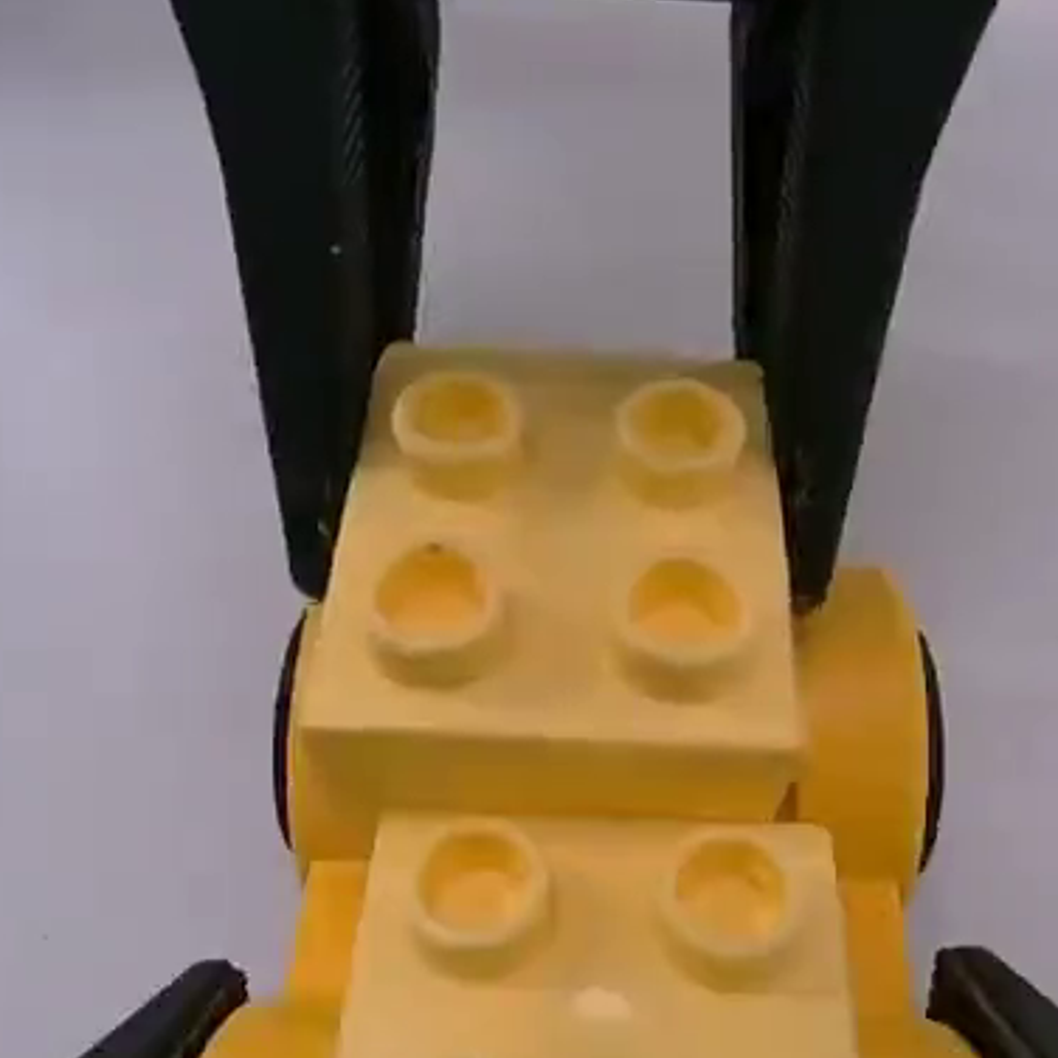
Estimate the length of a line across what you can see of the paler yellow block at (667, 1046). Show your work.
Physical size ≈ 3.1 cm
Edges: (341, 1046), (853, 1046)
Size in the image = 853 - 341 = 512 px
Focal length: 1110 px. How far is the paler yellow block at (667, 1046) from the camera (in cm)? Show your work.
Distance = focal length × physical size / size in the image = 1110 × 3.1 / 512 = 6.7 cm
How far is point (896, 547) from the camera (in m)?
0.152
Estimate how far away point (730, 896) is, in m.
0.073
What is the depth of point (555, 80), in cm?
25.4
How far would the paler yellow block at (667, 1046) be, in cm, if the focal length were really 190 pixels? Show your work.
Distance = focal length × physical size / size in the image = 190 × 3.1 / 512 = 1.2 cm
